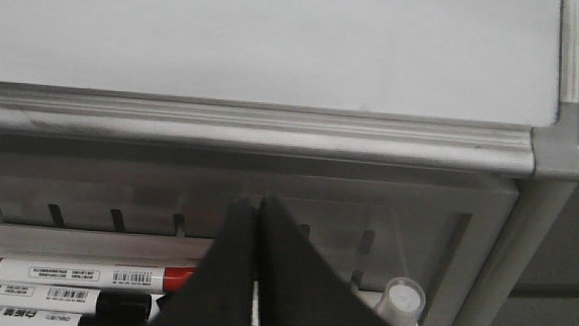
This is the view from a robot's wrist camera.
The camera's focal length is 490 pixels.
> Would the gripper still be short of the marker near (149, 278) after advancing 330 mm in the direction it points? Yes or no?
no
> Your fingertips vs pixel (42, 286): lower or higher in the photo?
higher
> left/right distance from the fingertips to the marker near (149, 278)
68 mm to the left
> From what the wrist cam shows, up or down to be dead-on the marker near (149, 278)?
down
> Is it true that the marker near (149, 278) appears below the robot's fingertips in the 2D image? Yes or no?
yes
